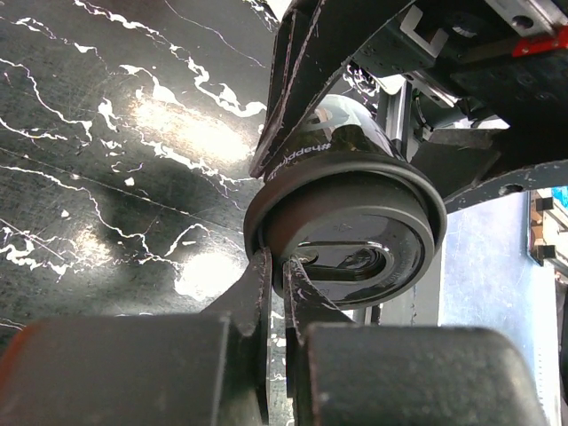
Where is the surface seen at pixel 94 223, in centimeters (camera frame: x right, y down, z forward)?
(-13.5, 0.5, 24.2)

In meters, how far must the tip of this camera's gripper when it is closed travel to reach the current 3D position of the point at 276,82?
0.092

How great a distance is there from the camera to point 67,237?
0.231 m

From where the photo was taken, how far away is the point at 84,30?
255 millimetres

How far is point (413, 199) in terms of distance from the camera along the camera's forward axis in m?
0.135

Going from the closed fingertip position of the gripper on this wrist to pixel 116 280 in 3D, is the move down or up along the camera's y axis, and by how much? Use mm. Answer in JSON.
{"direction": "down", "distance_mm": 27}

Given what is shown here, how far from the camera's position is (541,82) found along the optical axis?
117 millimetres

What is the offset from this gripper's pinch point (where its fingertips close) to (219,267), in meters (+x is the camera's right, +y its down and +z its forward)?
(-0.054, 0.024, 0.145)

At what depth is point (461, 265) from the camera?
525 millimetres

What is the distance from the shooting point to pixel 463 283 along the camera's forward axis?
52.3 cm

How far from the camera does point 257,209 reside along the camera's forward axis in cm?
13.8

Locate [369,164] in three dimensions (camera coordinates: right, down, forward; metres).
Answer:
(0.031, -0.019, 0.125)

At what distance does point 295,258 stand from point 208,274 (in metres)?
0.170

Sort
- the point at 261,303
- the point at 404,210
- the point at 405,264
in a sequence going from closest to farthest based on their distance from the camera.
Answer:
the point at 261,303 → the point at 404,210 → the point at 405,264

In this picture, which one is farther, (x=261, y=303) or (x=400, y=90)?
(x=400, y=90)

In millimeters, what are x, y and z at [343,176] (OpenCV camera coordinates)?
(22, -15, 131)

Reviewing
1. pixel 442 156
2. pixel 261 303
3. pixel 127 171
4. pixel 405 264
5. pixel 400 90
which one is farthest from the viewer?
pixel 400 90

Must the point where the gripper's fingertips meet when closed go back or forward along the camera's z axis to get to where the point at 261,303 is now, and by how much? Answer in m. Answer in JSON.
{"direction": "back", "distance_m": 0.061}

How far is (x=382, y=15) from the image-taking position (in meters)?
0.103

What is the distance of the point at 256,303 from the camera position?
89 millimetres

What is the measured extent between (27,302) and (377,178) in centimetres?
22.4

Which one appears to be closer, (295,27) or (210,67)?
(295,27)

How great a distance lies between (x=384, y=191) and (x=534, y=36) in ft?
0.216

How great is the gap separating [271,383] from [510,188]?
252 millimetres

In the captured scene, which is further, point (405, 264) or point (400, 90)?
point (400, 90)

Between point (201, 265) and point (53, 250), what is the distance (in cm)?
10.5

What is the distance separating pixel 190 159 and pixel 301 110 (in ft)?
0.567
